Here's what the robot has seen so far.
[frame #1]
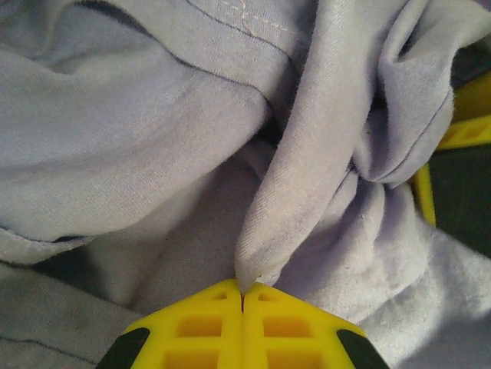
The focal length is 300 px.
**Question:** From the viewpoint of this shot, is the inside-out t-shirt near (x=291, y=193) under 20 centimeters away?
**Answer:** yes

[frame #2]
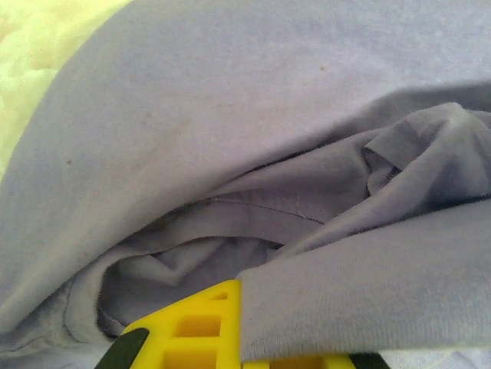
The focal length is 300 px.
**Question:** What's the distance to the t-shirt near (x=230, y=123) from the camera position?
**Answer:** 14.3 centimeters

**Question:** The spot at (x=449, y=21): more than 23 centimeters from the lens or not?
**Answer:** no

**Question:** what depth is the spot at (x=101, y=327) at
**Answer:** 13.5 centimeters

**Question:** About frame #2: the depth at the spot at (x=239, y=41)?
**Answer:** 15.6 centimeters

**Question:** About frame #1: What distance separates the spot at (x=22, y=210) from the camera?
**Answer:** 7.0 centimeters

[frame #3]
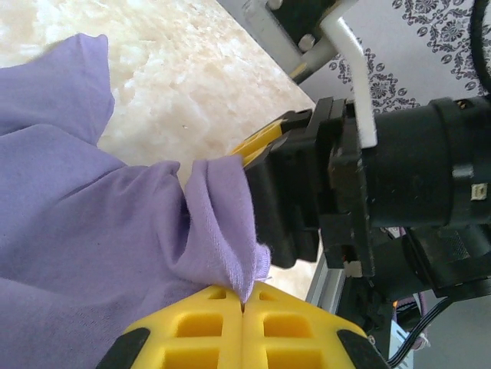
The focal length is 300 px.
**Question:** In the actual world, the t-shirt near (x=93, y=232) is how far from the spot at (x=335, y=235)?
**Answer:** 12.7 centimeters

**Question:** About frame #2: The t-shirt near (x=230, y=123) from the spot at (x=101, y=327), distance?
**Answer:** 11.0 centimeters

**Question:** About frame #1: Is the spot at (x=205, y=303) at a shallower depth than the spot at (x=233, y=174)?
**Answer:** yes

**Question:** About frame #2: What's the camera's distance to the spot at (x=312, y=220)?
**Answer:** 13.9 centimeters

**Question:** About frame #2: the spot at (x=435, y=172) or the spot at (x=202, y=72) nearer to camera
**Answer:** the spot at (x=435, y=172)

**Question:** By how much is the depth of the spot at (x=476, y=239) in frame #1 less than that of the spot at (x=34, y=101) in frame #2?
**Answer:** 5.3 centimeters

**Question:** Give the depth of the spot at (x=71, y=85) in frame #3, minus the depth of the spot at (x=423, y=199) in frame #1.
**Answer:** 9.6 centimeters

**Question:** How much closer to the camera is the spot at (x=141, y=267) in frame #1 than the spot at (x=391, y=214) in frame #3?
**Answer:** 3.5 centimeters

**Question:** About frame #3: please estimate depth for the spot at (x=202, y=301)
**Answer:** 7.7 centimeters

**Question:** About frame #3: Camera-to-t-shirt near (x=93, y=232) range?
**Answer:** 16.5 centimeters

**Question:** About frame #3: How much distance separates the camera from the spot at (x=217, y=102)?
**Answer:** 37.4 centimeters

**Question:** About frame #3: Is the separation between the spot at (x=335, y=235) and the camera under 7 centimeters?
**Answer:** no

